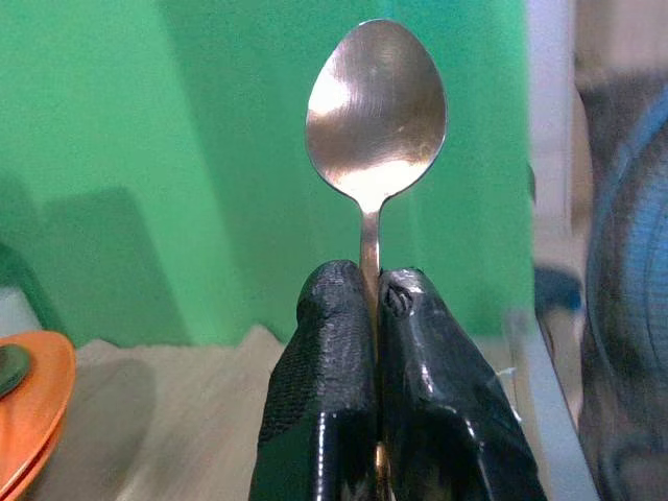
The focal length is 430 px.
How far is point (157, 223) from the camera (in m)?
0.378
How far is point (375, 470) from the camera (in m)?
0.065
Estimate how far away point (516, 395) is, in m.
0.300
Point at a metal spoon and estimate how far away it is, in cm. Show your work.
Position in the image: (375, 104)
Edges: (306, 140), (415, 182)
Apparent span = sqrt((415 - 306)**2 + (182 - 140)**2) = 117 px
Actual span ~ 3.3 cm
Depth = focal length * actual span / apparent span = 430 * 3.3 / 117 = 12.1 cm
